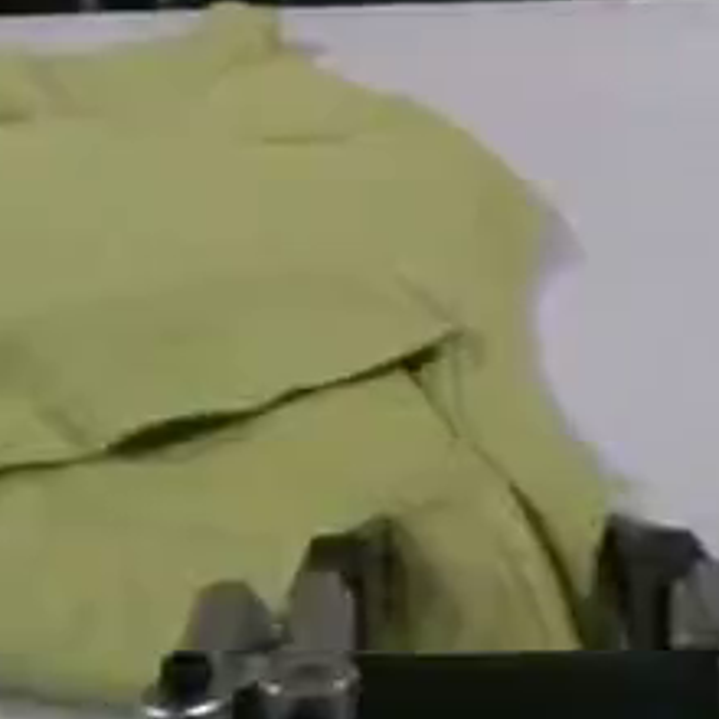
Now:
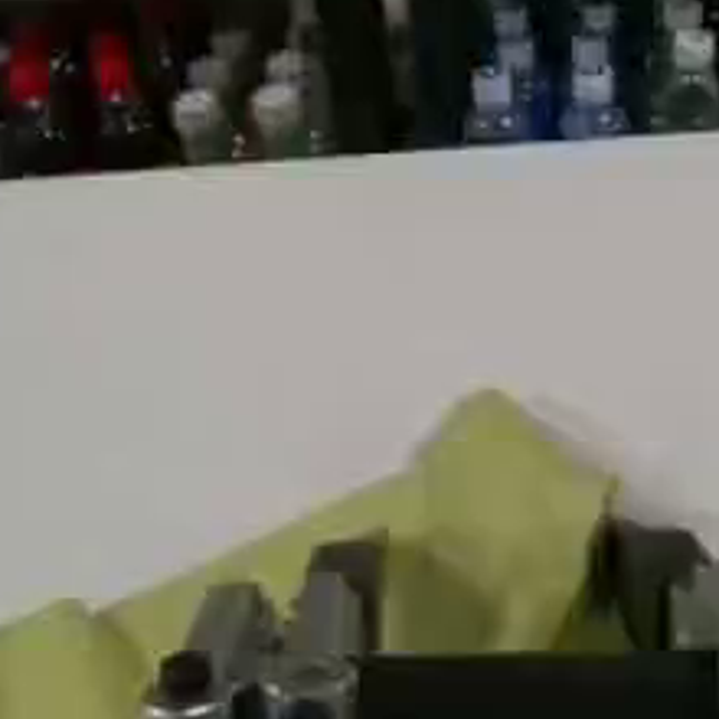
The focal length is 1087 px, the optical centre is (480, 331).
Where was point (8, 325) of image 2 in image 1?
out of view
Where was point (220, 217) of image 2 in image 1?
out of view
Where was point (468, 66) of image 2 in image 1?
hidden
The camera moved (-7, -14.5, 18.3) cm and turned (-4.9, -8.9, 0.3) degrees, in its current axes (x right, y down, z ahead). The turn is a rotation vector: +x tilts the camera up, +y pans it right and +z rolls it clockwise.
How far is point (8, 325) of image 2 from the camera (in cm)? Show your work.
Match in image 1: out of view, so can't triangulate
Depth by eye ≈ 30.8 cm
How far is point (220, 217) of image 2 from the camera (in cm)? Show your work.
Match in image 1: out of view, so can't triangulate
Depth by eye ≈ 34.3 cm
